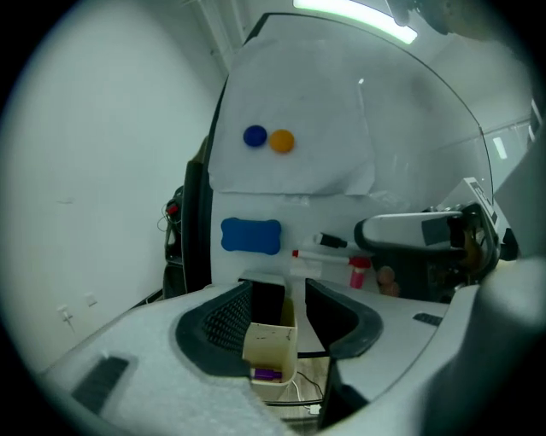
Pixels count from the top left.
Input: How much distance lies between the eraser at column 266, row 305 and pixel column 352, row 212, point to point, in cm?
Output: 14.9 cm.
Input: Depth estimate for the paper sheet at column 290, row 111, please. In cm, please.
Output: 13.8 cm.
Input: Need depth of pixel column 237, row 149 from the camera. In cm, please.
Output: 14.5 cm.
Input: What is the true 3D distance from pixel column 200, row 226 to the red-capped marker at column 328, row 253, in cm?
Output: 16.9 cm.
Input: What's the distance to the red-capped marker at column 328, row 253 from the camera position, in cm?
Output: 15.2 cm.
Input: Distance of the blue magnet at column 255, row 136 from the lens, in cm?
Output: 13.8 cm.
Input: Tell me the distance between the orange magnet at column 282, row 139 and pixel column 166, row 137. In cm, please.
Output: 53.2 cm.
Input: Measured from the camera, is the orange magnet at column 282, row 139 farther than pixel column 166, row 137? Answer yes or no.
Output: No.
